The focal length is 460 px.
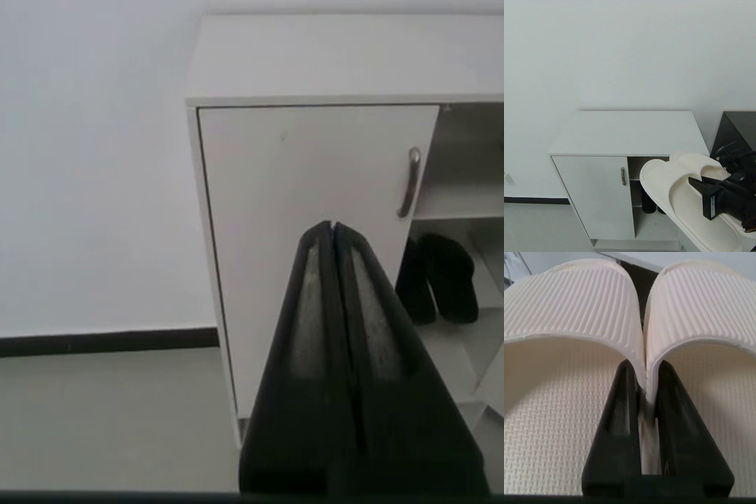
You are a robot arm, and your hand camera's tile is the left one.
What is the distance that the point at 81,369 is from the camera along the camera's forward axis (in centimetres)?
116.9

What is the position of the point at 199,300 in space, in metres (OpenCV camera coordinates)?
(-0.120, 0.112, 1.086)

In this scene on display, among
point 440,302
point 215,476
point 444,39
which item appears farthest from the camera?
point 215,476

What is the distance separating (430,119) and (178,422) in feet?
2.85

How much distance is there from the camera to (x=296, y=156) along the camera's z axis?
1.635ft

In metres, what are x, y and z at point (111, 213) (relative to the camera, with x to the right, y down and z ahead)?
(-0.270, -0.074, 0.918)

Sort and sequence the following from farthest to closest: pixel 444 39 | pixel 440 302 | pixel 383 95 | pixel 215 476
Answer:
pixel 215 476 → pixel 440 302 → pixel 444 39 → pixel 383 95

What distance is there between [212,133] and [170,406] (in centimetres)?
79.7

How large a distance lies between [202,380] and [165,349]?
129 mm

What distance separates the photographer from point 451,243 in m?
0.89

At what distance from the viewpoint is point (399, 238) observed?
0.59 m

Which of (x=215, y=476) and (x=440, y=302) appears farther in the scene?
(x=215, y=476)

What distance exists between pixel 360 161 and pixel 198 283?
0.61 m

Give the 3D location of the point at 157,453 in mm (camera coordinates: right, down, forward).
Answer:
(-205, 440, 1022)

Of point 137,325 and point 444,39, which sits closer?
point 444,39

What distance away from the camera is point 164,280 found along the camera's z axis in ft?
3.42

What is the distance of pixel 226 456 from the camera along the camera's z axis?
1.01m

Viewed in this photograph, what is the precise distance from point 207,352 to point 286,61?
0.83 metres

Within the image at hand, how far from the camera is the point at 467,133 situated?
80.8 cm

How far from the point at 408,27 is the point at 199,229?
52.5 centimetres

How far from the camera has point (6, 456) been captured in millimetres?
1038

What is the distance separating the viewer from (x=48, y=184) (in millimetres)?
873

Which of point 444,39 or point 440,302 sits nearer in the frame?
point 444,39
